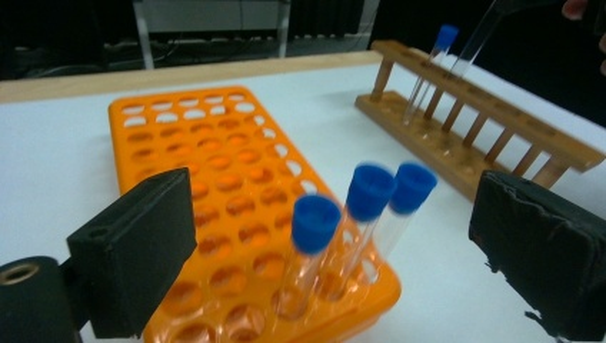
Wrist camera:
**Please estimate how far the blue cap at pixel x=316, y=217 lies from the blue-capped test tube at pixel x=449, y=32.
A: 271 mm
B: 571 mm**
A: 271 mm

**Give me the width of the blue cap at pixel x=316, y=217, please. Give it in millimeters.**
13 mm

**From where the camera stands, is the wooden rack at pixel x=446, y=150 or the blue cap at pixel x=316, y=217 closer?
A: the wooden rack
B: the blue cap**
B: the blue cap

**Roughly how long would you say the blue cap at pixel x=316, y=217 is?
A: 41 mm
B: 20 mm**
B: 20 mm

